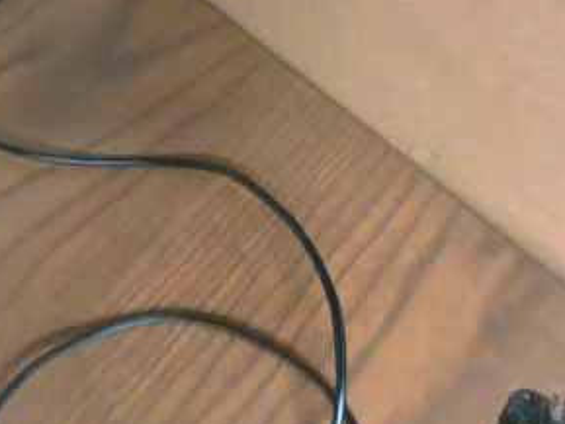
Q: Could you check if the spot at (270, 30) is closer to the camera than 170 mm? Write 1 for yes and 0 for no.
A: 0
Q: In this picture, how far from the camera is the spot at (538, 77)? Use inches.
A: approximately 10.4 in
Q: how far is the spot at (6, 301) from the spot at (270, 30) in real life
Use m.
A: approximately 0.204 m
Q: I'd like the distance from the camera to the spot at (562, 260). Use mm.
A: approximately 345 mm
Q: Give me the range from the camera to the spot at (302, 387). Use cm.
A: approximately 31.3 cm
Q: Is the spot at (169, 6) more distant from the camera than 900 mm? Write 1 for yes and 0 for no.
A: 0
